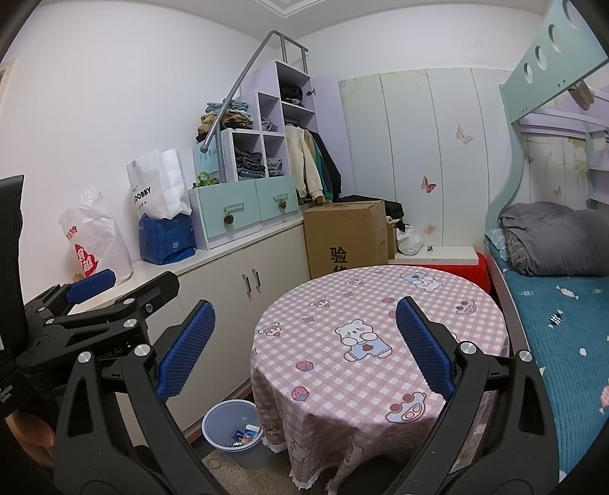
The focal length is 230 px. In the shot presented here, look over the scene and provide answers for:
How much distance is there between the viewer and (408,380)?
0.939 ft

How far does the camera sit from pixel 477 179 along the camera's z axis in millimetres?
1413

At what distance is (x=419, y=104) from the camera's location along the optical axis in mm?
1488

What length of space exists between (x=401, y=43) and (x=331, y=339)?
2.194 metres

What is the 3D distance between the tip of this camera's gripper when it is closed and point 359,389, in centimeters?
26.9

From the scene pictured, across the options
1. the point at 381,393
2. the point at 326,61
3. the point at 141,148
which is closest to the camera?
the point at 381,393

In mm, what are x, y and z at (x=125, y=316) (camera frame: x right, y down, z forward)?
(-91, 41, 87)

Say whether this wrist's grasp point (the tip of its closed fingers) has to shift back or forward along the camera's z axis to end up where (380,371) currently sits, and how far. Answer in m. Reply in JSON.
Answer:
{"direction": "forward", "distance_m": 0.193}

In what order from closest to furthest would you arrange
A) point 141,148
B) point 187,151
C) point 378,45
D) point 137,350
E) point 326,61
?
point 137,350
point 141,148
point 187,151
point 378,45
point 326,61

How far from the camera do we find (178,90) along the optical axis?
1126 millimetres

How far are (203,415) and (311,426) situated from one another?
0.906 metres

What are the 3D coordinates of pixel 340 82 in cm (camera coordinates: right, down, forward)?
(30.2, -134.3, 175.6)

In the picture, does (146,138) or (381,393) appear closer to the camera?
(381,393)

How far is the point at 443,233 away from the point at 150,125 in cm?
218.3

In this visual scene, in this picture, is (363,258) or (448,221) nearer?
(363,258)

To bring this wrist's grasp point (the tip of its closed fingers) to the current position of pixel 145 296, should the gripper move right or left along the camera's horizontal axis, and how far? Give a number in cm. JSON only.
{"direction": "left", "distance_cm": 9.5}

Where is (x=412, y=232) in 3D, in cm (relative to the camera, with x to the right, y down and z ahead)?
(81.6, -1.3, 166.9)

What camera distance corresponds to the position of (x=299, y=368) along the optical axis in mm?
360

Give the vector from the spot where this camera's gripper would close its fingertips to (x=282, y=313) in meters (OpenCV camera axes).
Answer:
(-0.059, 0.158, 0.426)

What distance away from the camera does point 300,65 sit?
1.813 meters

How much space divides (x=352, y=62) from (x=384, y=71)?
31.5cm

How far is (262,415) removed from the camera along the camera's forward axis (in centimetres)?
41.6

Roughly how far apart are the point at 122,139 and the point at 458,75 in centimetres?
232.8

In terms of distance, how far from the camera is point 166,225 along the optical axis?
87.4cm

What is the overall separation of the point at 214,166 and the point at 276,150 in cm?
50.3

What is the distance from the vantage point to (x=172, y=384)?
0.211 feet
